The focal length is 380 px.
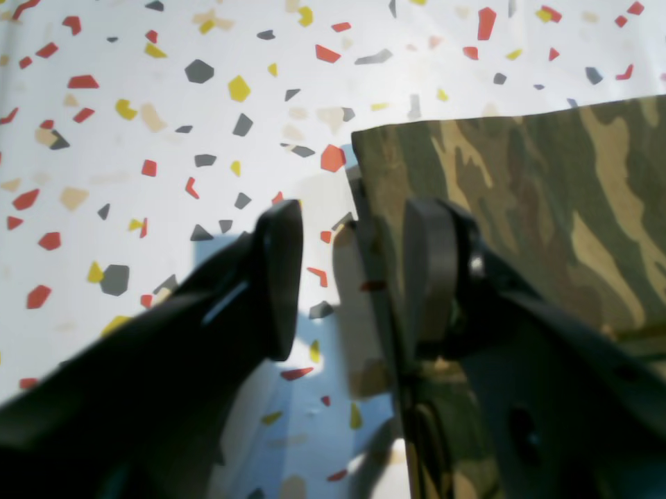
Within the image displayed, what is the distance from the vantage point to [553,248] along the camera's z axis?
0.528 feet

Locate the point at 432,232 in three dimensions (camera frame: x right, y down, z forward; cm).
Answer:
(2.3, -0.4, 8.5)

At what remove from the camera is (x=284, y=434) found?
15.8 cm

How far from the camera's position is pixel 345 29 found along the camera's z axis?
20.3cm

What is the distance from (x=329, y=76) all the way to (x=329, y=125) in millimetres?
28

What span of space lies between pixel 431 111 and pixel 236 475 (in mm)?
188

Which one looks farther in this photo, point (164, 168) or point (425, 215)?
point (164, 168)

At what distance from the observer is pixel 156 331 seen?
0.219ft

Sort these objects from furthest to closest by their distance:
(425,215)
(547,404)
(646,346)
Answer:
(646,346)
(425,215)
(547,404)

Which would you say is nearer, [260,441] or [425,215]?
[425,215]

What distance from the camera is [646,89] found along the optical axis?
18.0 centimetres

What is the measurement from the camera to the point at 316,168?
0.607ft

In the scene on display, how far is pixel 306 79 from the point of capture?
0.197m

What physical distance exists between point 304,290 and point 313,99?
0.321 ft

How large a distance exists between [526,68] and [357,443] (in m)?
0.200

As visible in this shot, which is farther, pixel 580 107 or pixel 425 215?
pixel 580 107

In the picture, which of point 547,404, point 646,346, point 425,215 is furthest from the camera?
point 646,346

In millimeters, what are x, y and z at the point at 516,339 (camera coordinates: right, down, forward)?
(36, 18, 71)

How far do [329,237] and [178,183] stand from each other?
0.078 m

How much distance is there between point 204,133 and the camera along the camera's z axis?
19.4 centimetres

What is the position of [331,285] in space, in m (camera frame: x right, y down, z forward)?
(0.000, 0.016, 0.171)

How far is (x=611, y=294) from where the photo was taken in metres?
0.153

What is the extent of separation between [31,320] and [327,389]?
136 mm
